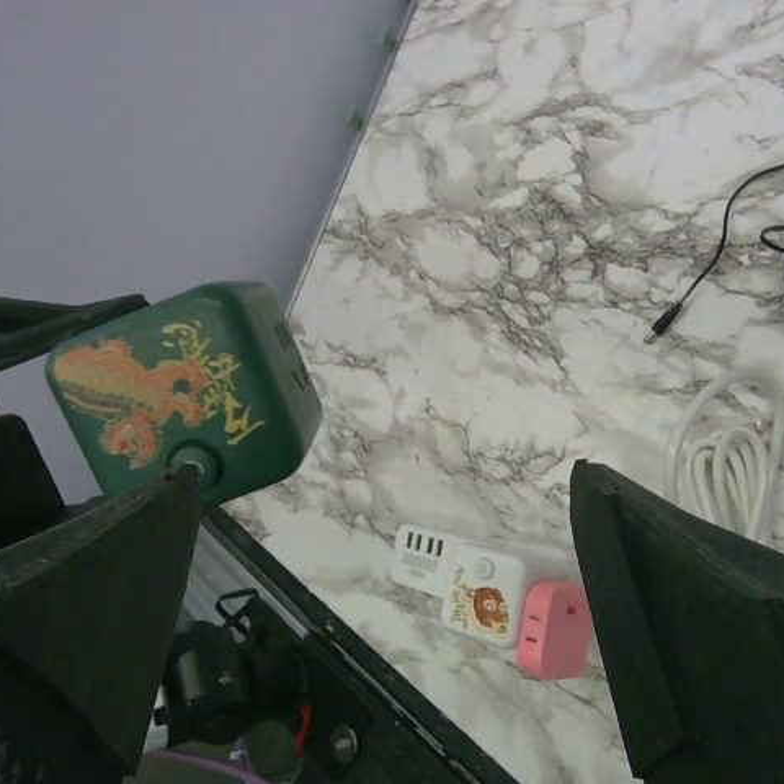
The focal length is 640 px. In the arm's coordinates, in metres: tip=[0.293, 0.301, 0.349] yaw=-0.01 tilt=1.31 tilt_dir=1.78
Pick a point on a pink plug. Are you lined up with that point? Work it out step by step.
Pink plug: at (556, 637)
Where the gripper would land, going straight down: (749, 571)
Offset right in the picture ≈ -0.100 m
Offset up in the picture ≈ -0.036 m
Picture right, in the arm's axes = (cos(yaw), sin(yaw)) = (cos(-0.01), sin(-0.01)) = (1.000, -0.010)
Picture up, in the arm's axes = (-sin(yaw), cos(yaw)) = (0.010, 1.000)
Move = offset right * picture right + offset up * picture up = -0.100 * (1.000, -0.010) + (-0.036) * (0.010, 1.000) = (-0.100, -0.035) m
New position = tip + move = (0.293, 0.301) + (-0.100, -0.035) = (0.193, 0.266) m
Length of the move = sqrt((-0.100)^2 + (-0.035)^2) = 0.106 m
Lined up (within 0.02 m)? 0.106 >= 0.02, so no
